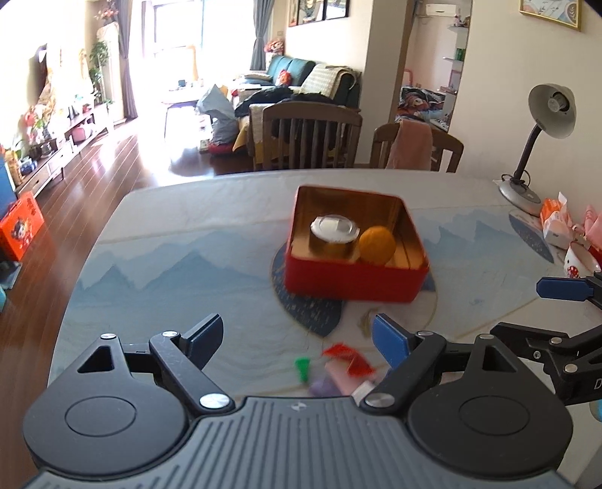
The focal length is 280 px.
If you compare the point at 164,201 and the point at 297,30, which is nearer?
the point at 164,201

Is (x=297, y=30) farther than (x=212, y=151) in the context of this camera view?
Yes

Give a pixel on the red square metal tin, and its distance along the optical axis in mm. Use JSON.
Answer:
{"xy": [354, 281], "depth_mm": 334}

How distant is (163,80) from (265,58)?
5.528 ft

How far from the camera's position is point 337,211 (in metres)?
0.48

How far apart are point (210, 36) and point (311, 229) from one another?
461.2 cm

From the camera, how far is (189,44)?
333.6cm

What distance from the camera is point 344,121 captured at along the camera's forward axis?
1.15 meters

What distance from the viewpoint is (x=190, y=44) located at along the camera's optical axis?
333.8 centimetres

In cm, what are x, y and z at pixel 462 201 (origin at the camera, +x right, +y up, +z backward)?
(40.6, 12.2, -60.4)

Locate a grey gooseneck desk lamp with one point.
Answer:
[540, 115]

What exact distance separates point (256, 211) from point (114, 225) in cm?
27.1

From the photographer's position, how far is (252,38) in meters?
3.48

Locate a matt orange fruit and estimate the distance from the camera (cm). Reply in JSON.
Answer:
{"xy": [377, 244], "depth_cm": 36.8}

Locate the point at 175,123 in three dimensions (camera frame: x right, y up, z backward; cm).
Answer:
(-149.0, 154.8, -294.4)

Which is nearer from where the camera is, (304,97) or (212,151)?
(304,97)

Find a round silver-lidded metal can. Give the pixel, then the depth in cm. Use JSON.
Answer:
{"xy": [334, 235], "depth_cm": 40.8}

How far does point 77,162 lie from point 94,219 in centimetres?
154.0

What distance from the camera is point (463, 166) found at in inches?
43.31

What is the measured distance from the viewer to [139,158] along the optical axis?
2.49 meters

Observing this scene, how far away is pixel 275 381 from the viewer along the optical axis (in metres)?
0.27
